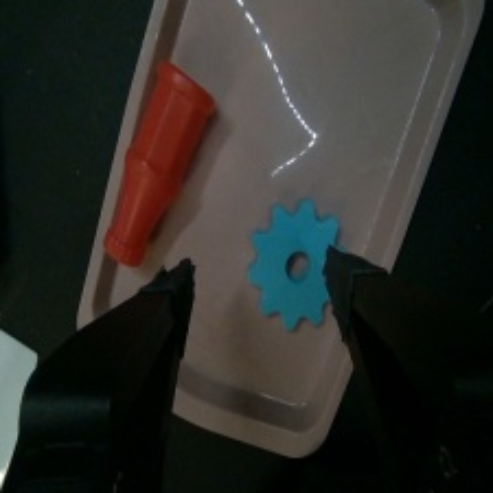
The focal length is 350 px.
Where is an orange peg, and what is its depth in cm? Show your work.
Position in the image: (158, 158)
Edge pixels: (126, 156), (185, 177)
Span in the image = √((185 − 126)² + (177 − 156)²) = 63 px
True span ≈ 2.8 cm
Distance from the camera = focal length × true span ÷ span in the image = 350 × 2.8 ÷ 63 = 15.6 cm
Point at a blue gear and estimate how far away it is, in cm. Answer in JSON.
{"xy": [292, 264], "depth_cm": 19.1}
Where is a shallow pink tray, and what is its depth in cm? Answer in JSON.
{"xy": [397, 82], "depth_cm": 18.0}
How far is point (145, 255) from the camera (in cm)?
18.8
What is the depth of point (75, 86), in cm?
17.9
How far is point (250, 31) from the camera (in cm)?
17.6
